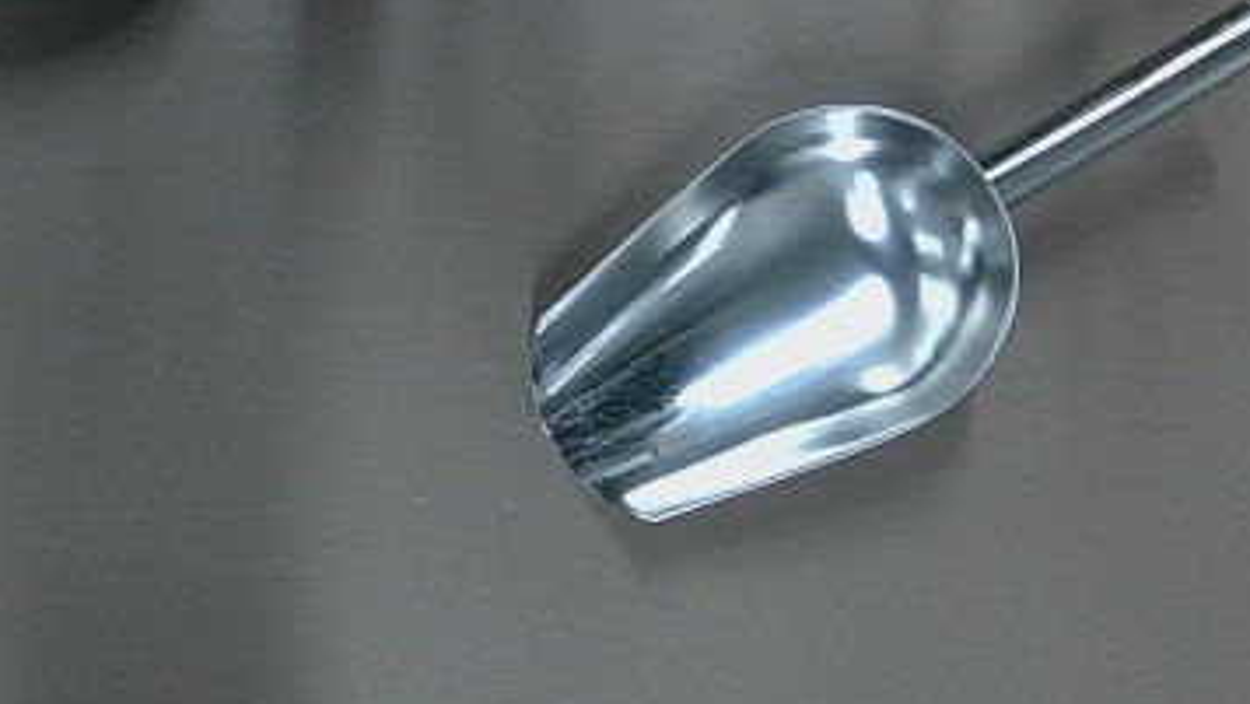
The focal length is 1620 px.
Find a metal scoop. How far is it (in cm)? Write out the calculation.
Pixel: (821, 288)
Endpoints: (859, 107), (979, 380)
Span in pixels = sqrt((979 - 859)**2 + (380 - 107)**2) = 298 px
Actual span ~ 8.5 cm
Depth = focal length * actual span / span in pixels = 1620 * 8.5 / 298 = 46.2 cm
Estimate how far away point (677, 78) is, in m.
0.51
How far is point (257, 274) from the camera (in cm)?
49.6
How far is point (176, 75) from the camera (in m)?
0.50
